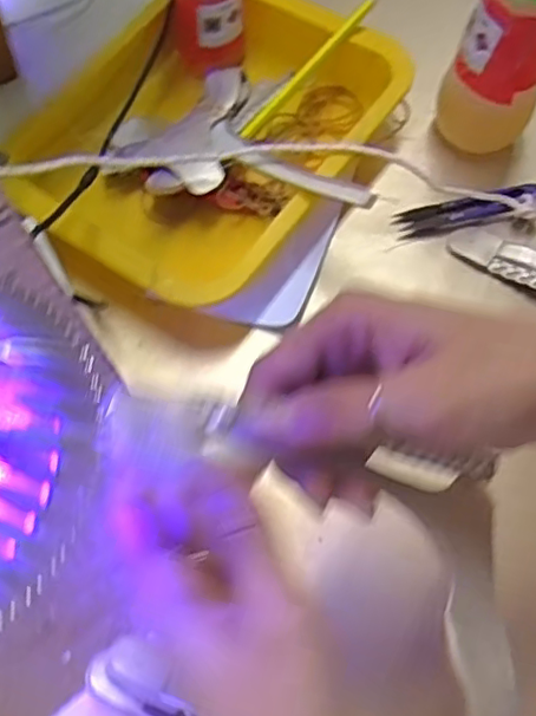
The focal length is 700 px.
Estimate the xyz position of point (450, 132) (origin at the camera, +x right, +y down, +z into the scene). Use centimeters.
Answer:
(12.7, -15.4, 52.9)

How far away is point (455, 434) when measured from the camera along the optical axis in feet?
0.772

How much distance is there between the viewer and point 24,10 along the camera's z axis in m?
0.589

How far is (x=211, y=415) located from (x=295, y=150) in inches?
10.86

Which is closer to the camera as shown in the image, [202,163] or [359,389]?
[359,389]

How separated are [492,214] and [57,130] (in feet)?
0.968

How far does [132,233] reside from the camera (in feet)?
1.561

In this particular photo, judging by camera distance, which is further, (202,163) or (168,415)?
(202,163)

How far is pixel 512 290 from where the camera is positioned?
471 millimetres

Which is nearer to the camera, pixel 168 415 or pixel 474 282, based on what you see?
pixel 168 415

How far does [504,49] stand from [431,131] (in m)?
0.084

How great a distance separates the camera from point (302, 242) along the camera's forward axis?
1.511ft

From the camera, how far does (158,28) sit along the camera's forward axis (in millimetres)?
537

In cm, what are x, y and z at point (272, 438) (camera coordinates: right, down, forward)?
(0.1, 2.8, 23.6)

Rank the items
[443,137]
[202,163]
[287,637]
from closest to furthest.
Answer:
[287,637] < [202,163] < [443,137]

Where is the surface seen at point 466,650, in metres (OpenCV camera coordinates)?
(0.077, 0.114, 0.263)

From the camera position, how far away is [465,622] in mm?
265

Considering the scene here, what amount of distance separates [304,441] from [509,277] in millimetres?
289

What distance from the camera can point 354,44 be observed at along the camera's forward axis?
0.515 m

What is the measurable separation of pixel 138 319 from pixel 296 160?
0.143m

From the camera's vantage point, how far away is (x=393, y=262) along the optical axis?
1.578 ft

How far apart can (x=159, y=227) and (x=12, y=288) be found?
190mm

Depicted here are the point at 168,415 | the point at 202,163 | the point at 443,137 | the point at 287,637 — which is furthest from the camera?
the point at 443,137
